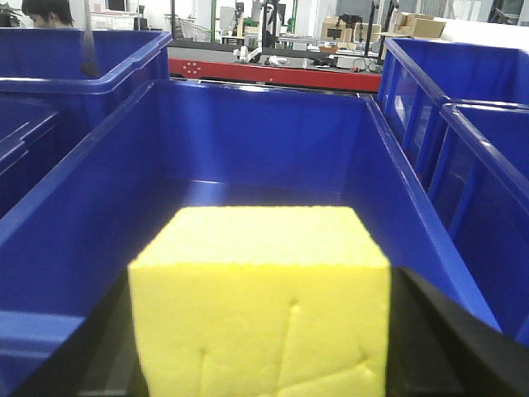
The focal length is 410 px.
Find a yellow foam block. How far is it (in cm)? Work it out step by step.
Location: (259, 301)
Edge pixels: (132, 301), (388, 301)
Apparent span = 388 - 132 = 256 px
Physical span ≈ 5.1 cm
Depth = focal length · physical span / apparent span = 410 · 5.1 / 256 = 8.2 cm
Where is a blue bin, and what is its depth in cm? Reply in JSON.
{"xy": [469, 76], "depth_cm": 98.8}
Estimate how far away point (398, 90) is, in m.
0.91
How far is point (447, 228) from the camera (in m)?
0.58
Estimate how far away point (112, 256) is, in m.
0.49
